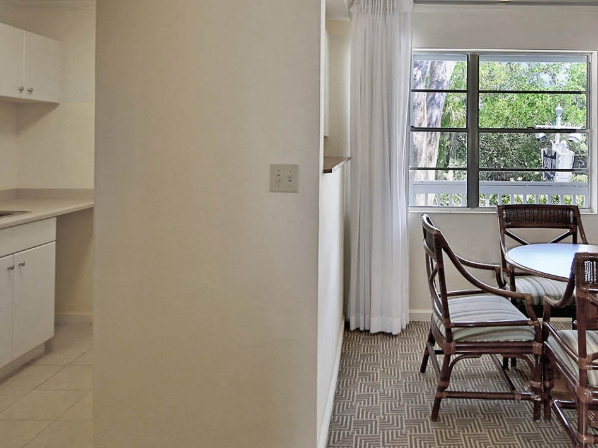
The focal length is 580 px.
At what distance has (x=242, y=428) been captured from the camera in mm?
2219

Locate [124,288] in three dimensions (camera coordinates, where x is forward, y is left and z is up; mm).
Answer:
(2221, 637, -237)

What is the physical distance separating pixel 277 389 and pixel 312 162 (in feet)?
2.80

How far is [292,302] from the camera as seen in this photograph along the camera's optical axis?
218 centimetres

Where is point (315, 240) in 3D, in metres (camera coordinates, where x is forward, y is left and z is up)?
(2.14, -0.07, -0.06)

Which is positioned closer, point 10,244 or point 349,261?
point 10,244

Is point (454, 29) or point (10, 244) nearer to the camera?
point (10, 244)

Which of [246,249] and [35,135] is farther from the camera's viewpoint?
[35,135]

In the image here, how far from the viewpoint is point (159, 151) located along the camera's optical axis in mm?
2174

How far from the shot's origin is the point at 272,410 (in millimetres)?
2205

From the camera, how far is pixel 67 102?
4.21m

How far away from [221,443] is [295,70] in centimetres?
141

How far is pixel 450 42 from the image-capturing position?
4129 millimetres

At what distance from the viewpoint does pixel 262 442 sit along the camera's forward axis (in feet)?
7.28

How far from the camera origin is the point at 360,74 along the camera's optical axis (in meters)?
3.96

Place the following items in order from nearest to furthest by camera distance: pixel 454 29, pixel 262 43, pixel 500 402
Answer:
pixel 262 43
pixel 500 402
pixel 454 29

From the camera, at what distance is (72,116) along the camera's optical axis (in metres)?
4.21

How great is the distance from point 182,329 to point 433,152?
8.84 ft

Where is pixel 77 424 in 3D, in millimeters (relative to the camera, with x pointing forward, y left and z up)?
(2766, 997, -912)

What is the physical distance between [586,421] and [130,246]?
1.83 m

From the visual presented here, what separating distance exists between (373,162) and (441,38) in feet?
3.49

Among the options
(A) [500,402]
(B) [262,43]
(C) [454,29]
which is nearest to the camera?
(B) [262,43]

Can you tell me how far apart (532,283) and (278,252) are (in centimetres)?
185
